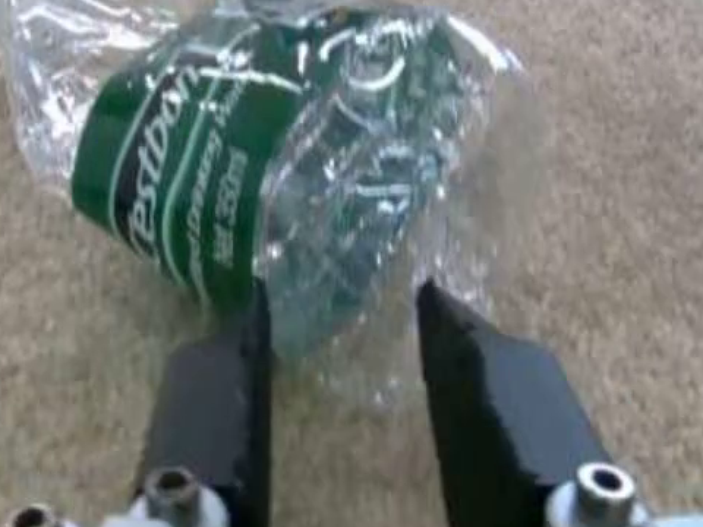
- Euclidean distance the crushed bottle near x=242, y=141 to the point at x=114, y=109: 3 cm
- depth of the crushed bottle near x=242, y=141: 13 cm
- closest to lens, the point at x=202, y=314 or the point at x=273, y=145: The point at x=273, y=145
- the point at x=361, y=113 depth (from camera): 14 cm
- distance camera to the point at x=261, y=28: 15 cm
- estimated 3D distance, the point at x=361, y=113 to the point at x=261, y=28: 3 cm
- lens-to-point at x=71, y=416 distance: 15 cm
